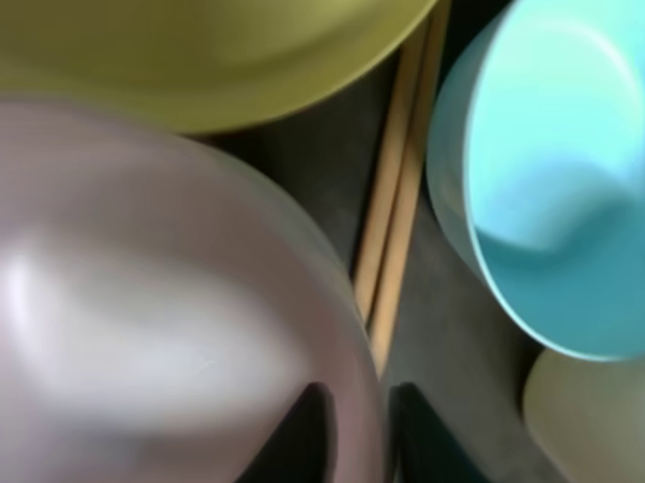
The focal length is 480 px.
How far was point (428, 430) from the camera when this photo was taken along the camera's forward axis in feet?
0.230

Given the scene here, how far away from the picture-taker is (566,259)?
17.7 cm

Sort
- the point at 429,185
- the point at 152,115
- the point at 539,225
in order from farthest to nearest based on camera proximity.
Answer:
the point at 539,225 → the point at 429,185 → the point at 152,115

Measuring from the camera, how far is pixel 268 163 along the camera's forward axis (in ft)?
0.489

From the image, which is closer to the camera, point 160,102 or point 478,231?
point 160,102

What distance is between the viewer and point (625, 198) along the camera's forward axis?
7.02 inches

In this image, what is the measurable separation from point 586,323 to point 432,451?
0.359 feet

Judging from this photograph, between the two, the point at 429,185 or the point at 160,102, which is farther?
the point at 429,185

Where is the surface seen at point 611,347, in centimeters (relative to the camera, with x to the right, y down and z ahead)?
(8.8, 3.2, 13.8)

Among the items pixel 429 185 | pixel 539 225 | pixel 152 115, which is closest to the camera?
pixel 152 115

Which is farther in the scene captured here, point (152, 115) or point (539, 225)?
point (539, 225)

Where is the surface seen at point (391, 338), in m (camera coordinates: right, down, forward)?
(0.025, 0.035, 0.169)

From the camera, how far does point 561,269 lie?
17.5 cm

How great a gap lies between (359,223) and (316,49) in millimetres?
56

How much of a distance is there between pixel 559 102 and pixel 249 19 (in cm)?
11.2

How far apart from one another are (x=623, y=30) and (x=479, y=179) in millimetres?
70

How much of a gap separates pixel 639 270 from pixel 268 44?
148mm

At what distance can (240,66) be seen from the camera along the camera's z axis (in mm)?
140

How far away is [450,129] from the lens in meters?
0.129

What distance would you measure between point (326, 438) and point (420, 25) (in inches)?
4.97

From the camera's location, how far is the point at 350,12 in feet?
0.471

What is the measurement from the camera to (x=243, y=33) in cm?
14.0

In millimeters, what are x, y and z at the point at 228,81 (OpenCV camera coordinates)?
(-27, -46, 139)
